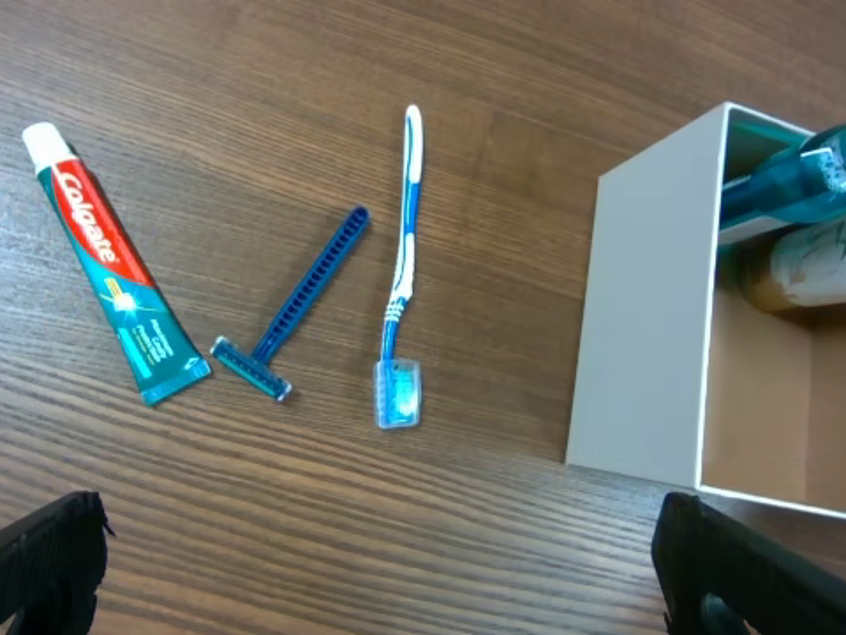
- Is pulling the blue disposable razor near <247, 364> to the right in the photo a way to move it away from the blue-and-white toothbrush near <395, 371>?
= no
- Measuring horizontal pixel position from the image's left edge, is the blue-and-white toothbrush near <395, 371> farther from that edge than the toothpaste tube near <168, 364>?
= yes
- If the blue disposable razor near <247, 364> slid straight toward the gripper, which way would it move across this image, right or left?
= right
